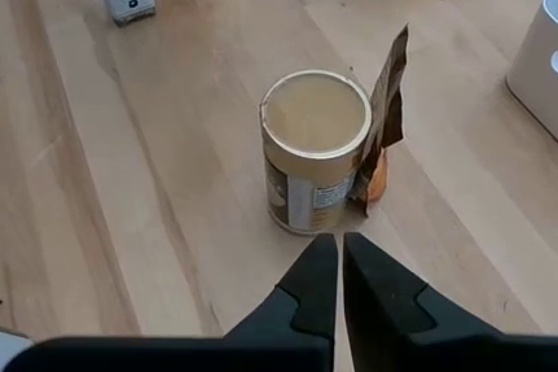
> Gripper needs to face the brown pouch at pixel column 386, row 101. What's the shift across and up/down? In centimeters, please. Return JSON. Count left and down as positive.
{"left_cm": -3.7, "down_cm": -1.4}
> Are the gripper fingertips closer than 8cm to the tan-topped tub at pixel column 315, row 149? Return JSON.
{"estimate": false}
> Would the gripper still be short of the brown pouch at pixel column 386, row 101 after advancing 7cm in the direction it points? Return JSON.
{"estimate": true}
